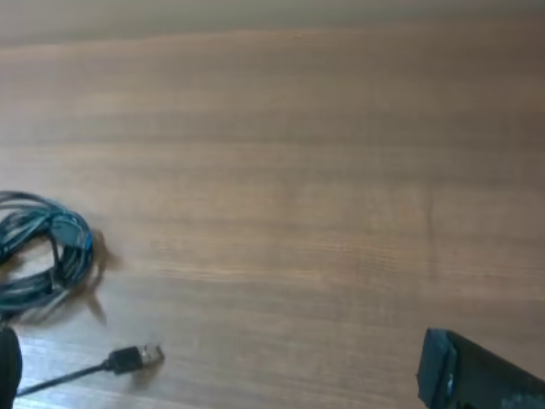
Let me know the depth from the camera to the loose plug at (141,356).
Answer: Roughly 0.262 meters
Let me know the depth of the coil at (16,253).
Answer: Roughly 0.325 meters
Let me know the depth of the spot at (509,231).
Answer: Roughly 0.314 meters
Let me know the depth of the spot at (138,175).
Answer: Roughly 0.379 meters
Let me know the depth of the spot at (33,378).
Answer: Roughly 0.257 meters
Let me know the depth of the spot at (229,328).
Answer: Roughly 0.274 meters
